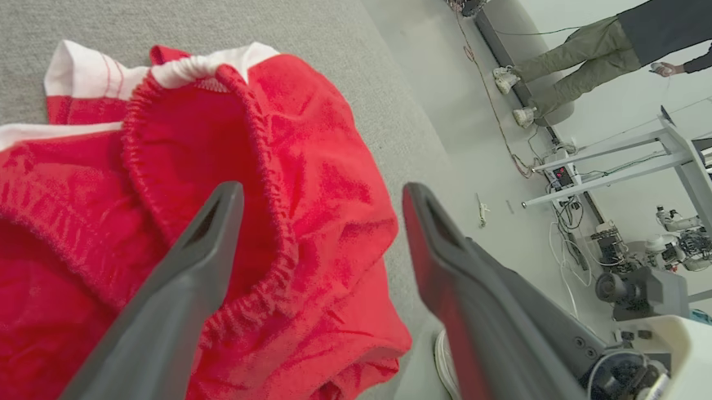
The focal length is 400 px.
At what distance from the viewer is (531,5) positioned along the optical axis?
10.906 ft

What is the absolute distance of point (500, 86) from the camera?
3.030 meters

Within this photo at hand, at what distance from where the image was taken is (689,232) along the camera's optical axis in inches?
134.98

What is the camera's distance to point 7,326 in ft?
0.285

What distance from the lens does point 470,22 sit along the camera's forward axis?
3241 mm

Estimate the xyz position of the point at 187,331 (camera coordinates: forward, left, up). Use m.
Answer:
(0.072, 0.031, -0.024)

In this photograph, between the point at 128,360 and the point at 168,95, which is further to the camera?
the point at 168,95

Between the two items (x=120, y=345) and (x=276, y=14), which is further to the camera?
(x=276, y=14)

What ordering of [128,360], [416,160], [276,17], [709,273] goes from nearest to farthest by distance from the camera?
[128,360]
[276,17]
[416,160]
[709,273]

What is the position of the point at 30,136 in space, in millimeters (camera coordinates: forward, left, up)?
(97, 88, 17)

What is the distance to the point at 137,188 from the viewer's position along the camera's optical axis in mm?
110

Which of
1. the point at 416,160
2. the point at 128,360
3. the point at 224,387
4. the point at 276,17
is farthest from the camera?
the point at 416,160

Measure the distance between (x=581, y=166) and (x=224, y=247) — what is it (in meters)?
3.357

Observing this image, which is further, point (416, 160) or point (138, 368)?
point (416, 160)

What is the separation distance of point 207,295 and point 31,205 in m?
0.051

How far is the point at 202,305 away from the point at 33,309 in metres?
0.050

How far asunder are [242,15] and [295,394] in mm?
207

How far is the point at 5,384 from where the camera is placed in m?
0.084

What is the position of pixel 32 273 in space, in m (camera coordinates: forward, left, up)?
(0.092, 0.082, -0.019)

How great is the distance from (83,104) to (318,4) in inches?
10.12

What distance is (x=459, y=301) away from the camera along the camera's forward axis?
77 mm

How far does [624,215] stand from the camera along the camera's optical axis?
12.377 feet

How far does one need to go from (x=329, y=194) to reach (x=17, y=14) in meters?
0.127
